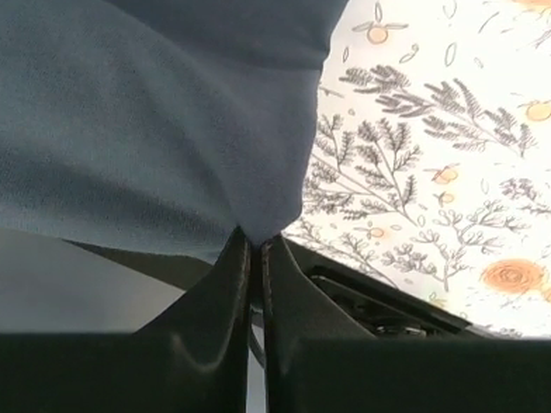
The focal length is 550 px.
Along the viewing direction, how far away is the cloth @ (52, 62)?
15.3 centimetres.
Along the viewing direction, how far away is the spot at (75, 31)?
15.6 centimetres.
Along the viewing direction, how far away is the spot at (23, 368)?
3.3 centimetres.
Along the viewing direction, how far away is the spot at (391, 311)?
42.6 centimetres.
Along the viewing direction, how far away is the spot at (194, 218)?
16.1 centimetres.
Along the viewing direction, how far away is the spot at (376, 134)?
29.7 centimetres.
